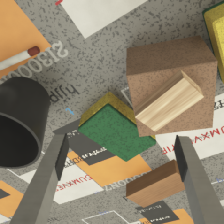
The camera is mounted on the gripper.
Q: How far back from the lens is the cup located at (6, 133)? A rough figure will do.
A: Relative to the camera, the cup located at (6, 133) sits at a depth of 0.28 m.
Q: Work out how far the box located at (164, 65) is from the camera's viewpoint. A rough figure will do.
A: The camera is separated from the box located at (164, 65) by 0.19 m.
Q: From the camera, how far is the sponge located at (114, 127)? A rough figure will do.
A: The estimated depth of the sponge located at (114, 127) from the camera is 0.27 m.
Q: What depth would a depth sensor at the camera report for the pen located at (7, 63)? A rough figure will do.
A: The range from the camera to the pen located at (7, 63) is 0.25 m.
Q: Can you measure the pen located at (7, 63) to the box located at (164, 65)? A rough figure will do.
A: The actual distance between the pen located at (7, 63) and the box located at (164, 65) is close to 0.17 m.
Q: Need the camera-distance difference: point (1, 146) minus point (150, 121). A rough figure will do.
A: The camera's distance to point (1, 146) is greater than its distance to point (150, 121) by 0.06 m.
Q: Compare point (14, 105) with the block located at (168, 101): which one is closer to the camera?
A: Between point (14, 105) and the block located at (168, 101), the one that comes first in depth is the block located at (168, 101).
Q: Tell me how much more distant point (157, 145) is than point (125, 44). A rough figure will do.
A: The depth offset of point (157, 145) relative to point (125, 44) is 0.10 m.
